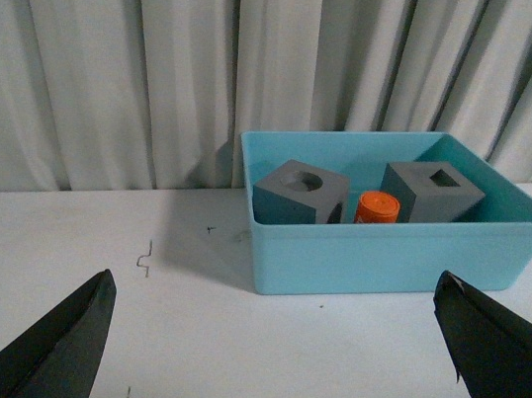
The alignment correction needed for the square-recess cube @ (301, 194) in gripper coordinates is 2.9 inches right and 6.5 inches down.
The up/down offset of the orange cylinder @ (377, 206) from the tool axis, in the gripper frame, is 6.7 inches down.
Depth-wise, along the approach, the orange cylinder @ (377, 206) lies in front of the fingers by 12.0 inches.
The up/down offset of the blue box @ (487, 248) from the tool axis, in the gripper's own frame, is 7.3 inches down.
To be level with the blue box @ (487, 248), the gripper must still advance 9.7 inches.
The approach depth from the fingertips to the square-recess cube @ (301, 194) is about 12.8 inches.
